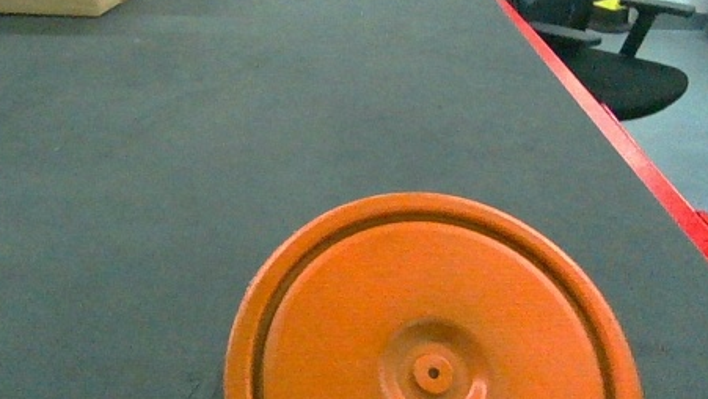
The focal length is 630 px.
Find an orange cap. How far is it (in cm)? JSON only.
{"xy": [434, 390], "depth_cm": 6.8}
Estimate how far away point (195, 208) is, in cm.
58.5
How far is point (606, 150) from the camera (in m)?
0.716
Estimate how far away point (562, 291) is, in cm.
7.0
